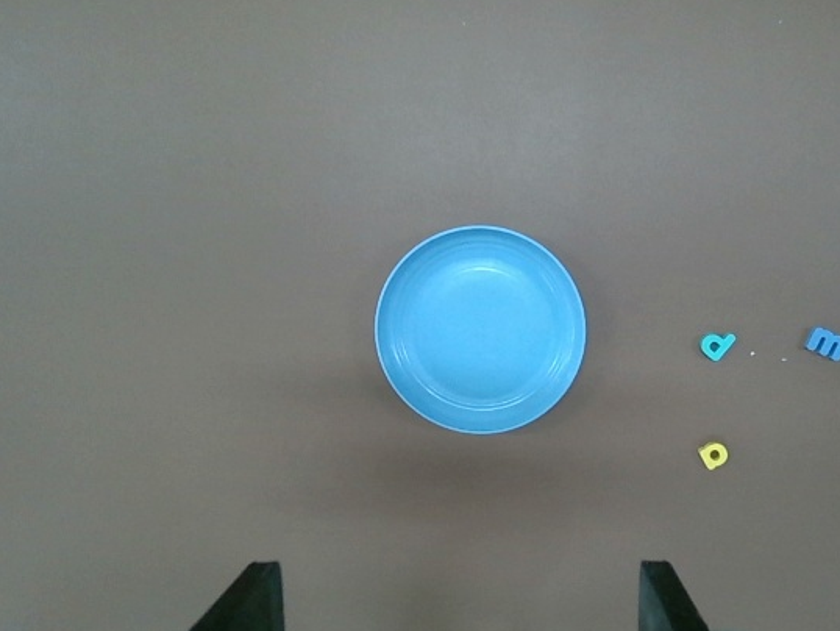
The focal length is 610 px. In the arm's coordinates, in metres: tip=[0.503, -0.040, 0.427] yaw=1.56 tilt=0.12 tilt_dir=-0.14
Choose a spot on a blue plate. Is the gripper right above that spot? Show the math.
Blue plate: at (481, 324)
Spot straight below the gripper: (497, 317)
Error right in the picture ≈ -0.016 m
Error up in the picture ≈ -0.005 m
Picture right, in the arm's axes = (cos(yaw), sin(yaw)) = (cos(1.56), sin(1.56)) = (0.011, 1.000)
Picture up, in the arm's axes = (-sin(yaw), cos(yaw)) = (-1.000, 0.011)
Move = error right × picture right + error up × picture up = -0.016 × (0.011, 1.000) + (-0.005) × (-1.000, 0.011) = (0.005, -0.016) m
Target = tip + move = (0.503, -0.040) + (0.005, -0.016) = (0.508, -0.056) m
Distance to move = √(0.005² + (-0.016)²) = 0.017 m
Lined up (within 0.02 m)? 0.017 < 0.02, so yes
